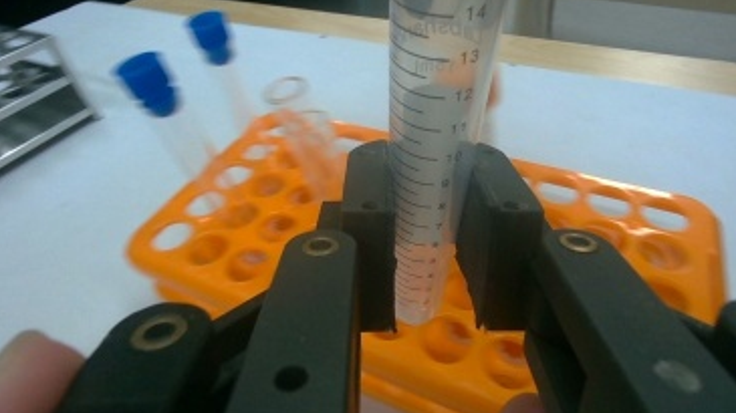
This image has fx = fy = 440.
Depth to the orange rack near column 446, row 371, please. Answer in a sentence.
That's 0.15m.

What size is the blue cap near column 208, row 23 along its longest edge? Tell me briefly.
About 0.02m.

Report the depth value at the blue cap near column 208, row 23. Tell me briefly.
Looks like 0.19m.

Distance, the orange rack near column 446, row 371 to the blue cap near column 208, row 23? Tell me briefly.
0.17m

